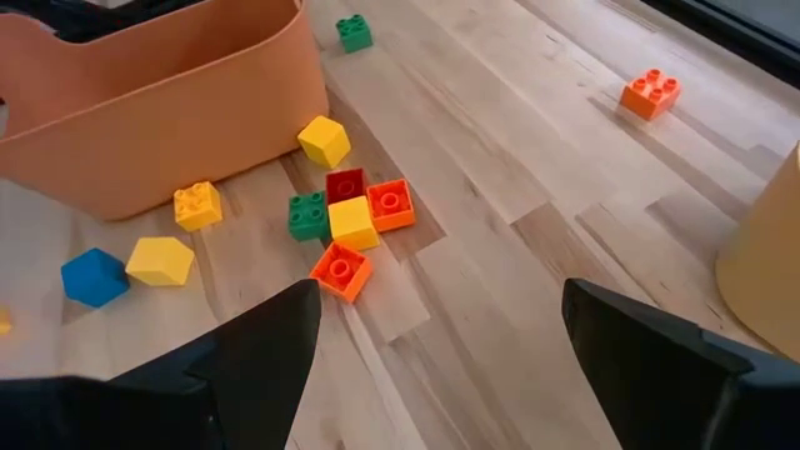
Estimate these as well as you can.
### One statement says the yellow block @ <159, 263> is right of the image centre; another says it is left. Which should be rejected, the second or the first?
A) the first
B) the second
A)

### If a cord tied at the lens exactly reached the green block @ <351, 26>, would it be too short for the small yellow brick @ <354, 233>?
A) no
B) yes
A)

### Which is nearer the right edge of the frame, the green block @ <351, 26> or the yellow block @ <159, 263>?
A) the yellow block
B) the green block
B)

### If you cropped rows off the bottom of the photo one at a time, which of the green block @ <351, 26> or the yellow block @ <159, 263> would disappear first?
A) the green block
B) the yellow block
B)

